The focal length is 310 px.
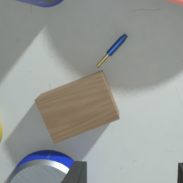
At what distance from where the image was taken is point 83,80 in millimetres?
316

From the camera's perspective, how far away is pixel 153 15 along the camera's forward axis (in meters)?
0.325

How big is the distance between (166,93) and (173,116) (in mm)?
28

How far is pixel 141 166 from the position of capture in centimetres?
36.1

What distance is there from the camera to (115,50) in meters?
0.329

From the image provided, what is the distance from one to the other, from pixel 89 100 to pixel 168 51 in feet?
0.329

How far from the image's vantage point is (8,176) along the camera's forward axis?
14.74 inches

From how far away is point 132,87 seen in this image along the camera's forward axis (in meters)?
0.342

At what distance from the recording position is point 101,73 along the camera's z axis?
1.039ft

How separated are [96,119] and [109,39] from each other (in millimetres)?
87

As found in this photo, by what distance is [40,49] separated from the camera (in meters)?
0.340

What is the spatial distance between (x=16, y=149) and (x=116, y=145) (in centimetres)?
11.5

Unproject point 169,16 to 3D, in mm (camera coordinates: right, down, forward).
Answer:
(83, -79, 324)

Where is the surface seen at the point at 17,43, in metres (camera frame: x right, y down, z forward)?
(-0.079, -0.052, 0.341)
